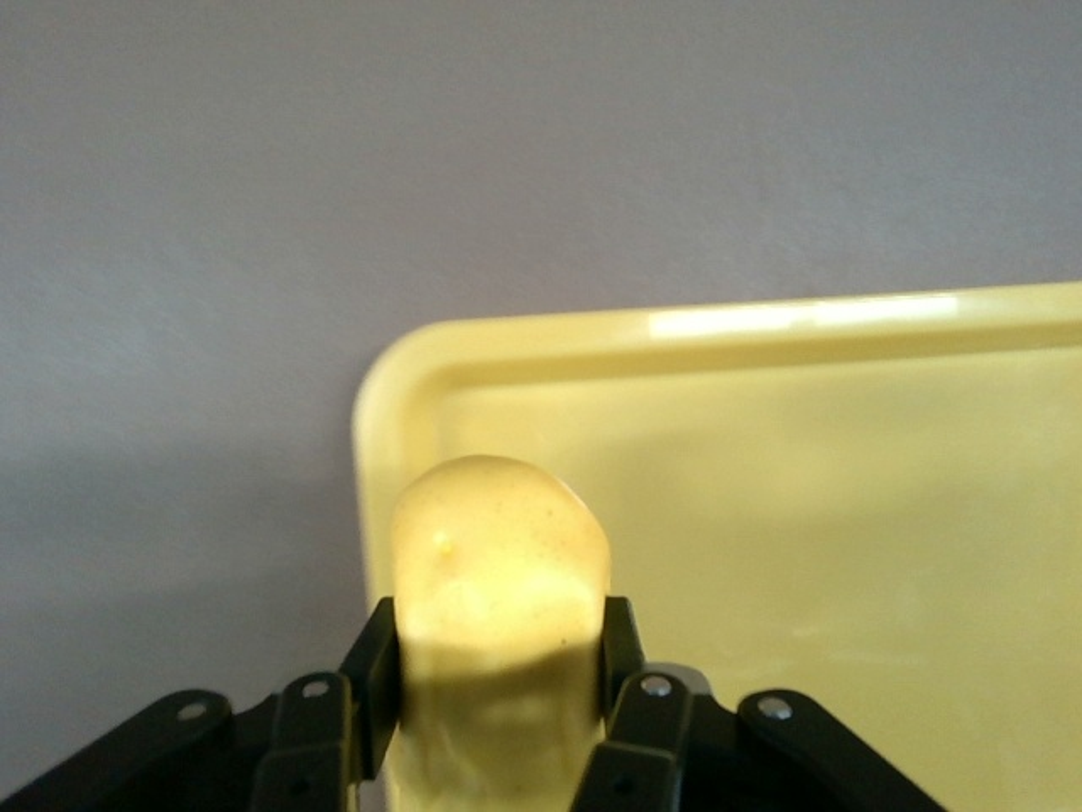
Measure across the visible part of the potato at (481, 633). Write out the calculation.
True size ≈ 4.2 cm
Edges: (398, 633), (601, 633)
Size in pixels = 601 − 398 = 203 px
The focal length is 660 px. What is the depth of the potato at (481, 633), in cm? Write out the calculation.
Depth = focal length × true size ÷ size in pixels = 660 × 4.2 ÷ 203 = 13.7 cm
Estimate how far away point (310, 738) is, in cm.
9.9
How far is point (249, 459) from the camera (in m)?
0.242
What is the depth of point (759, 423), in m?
0.255
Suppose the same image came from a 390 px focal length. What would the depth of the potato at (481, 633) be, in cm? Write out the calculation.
Depth = focal length × true size ÷ size in pixels = 390 × 4.2 ÷ 203 = 8.1 cm
